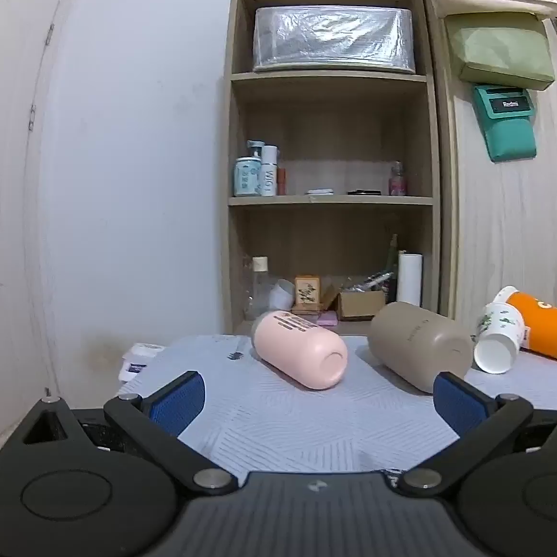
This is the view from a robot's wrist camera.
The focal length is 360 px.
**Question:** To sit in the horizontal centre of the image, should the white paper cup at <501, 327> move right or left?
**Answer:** left

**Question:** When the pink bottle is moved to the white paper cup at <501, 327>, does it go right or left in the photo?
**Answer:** right

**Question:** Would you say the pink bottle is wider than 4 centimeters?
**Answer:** yes

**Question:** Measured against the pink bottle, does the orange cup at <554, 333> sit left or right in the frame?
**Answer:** right

